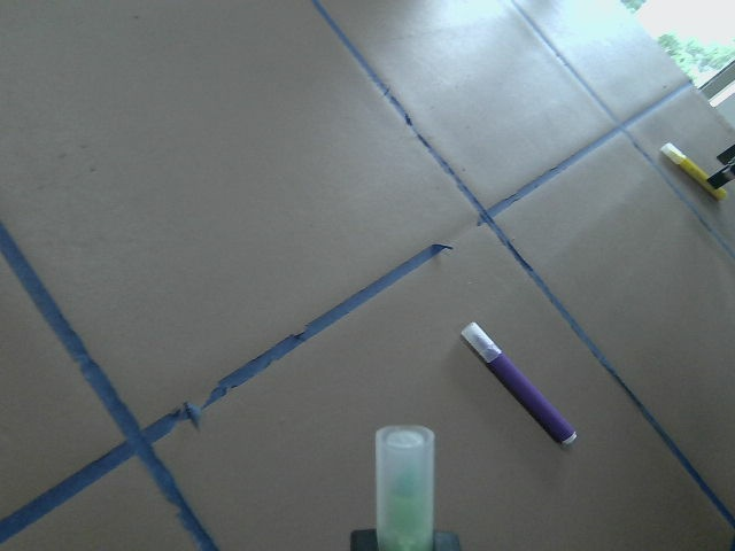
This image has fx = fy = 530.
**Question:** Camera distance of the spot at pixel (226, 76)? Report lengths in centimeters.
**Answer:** roughly 49.5 centimeters

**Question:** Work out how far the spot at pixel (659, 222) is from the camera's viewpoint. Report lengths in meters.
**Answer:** roughly 0.738 meters

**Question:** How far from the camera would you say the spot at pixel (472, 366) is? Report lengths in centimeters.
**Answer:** roughly 46.2 centimeters

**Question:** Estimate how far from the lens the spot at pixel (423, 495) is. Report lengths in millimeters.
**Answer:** roughly 141 millimeters

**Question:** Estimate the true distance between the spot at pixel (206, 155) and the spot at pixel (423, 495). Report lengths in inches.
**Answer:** roughly 14.6 inches

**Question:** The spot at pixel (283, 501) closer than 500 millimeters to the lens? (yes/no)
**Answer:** yes

